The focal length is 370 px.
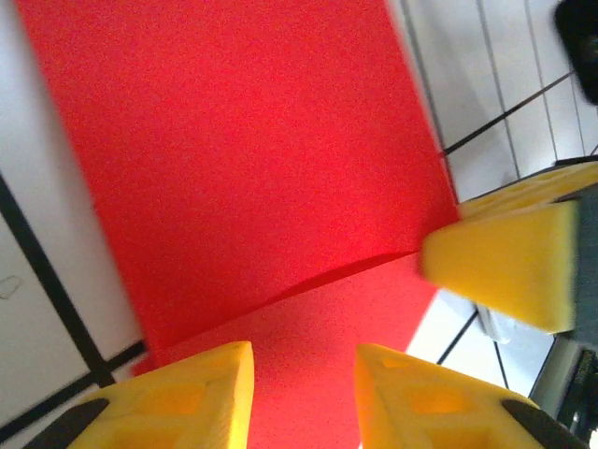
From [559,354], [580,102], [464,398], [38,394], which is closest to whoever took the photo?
[464,398]

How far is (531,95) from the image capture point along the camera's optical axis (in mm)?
316

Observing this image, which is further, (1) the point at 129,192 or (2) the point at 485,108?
(2) the point at 485,108

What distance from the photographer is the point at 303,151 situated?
0.106 m

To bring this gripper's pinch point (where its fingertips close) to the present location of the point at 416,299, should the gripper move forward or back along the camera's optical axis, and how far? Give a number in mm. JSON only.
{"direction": "forward", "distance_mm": 23}

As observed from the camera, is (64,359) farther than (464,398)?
Yes

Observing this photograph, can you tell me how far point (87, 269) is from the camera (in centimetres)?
9.6

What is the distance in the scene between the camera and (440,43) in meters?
0.220

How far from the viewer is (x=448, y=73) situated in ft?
0.735

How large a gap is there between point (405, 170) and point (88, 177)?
3.48 inches

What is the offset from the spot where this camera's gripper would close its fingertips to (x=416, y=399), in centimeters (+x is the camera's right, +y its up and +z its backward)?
(2.1, 0.1, 2.3)

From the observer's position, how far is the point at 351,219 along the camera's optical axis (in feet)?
0.361

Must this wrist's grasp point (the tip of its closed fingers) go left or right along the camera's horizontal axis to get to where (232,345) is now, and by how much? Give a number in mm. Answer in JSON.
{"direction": "left", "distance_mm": 17}

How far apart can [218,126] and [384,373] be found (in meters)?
0.075

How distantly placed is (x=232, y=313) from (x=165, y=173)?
43mm

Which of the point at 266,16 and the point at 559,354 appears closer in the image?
the point at 266,16

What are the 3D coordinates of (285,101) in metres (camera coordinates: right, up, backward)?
(-0.003, 0.035, -0.105)

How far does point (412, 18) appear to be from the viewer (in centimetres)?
20.2

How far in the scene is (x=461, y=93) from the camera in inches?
9.19

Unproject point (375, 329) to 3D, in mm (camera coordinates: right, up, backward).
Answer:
(24, -32, -115)

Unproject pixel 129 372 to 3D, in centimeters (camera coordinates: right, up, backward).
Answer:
(-4.6, -4.0, -10.1)

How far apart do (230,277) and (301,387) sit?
0.142 ft

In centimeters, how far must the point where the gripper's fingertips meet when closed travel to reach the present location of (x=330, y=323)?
2.0

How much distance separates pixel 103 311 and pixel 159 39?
74mm

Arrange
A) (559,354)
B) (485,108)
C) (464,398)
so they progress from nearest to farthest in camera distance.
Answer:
(464,398), (485,108), (559,354)

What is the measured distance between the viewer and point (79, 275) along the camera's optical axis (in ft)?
0.312

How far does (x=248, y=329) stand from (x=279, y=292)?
14 millimetres
